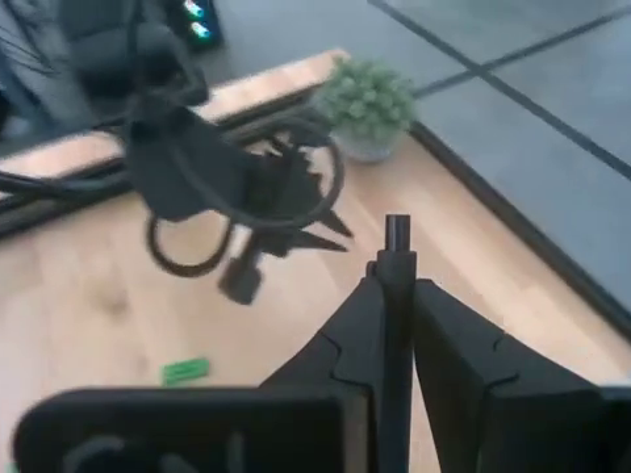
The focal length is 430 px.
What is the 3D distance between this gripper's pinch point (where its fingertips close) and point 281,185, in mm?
227

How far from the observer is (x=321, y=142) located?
0.39 meters

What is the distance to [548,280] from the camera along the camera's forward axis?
1.653 ft

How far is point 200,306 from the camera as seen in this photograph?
540 millimetres

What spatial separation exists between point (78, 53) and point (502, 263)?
488 millimetres

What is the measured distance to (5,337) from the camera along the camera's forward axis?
0.54m

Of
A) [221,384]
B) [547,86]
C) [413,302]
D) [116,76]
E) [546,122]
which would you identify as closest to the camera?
[413,302]

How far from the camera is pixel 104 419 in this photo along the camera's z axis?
0.03 m

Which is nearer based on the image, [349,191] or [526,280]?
[526,280]

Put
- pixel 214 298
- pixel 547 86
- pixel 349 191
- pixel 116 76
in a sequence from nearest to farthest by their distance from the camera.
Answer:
1. pixel 116 76
2. pixel 214 298
3. pixel 349 191
4. pixel 547 86

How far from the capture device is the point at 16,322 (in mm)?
555

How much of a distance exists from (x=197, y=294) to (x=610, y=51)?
2.88m

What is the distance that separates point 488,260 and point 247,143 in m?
0.43

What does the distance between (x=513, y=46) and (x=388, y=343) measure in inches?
117.30

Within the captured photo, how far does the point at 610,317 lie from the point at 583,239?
1348mm

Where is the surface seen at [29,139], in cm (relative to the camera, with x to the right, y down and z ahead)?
(-117.8, -40.1, 186.6)

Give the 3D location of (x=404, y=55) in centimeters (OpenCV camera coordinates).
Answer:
(53.9, -109.4, 251.6)

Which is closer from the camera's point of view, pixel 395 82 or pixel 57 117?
pixel 395 82

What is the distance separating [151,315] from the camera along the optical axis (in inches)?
21.24

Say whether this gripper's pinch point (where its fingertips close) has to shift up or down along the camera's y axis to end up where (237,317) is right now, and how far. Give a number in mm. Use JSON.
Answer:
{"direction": "down", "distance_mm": 79}

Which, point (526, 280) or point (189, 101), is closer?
point (189, 101)

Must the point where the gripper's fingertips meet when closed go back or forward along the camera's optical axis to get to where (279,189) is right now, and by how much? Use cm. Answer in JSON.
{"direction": "forward", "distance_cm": 21.6}

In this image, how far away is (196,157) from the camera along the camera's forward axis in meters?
0.28

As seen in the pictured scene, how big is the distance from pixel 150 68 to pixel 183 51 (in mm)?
28

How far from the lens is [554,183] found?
1.78 metres

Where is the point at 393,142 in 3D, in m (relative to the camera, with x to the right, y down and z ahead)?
(0.112, -0.134, 0.595)

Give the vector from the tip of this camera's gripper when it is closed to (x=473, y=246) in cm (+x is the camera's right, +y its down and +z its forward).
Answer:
(19.1, -0.6, 44.1)
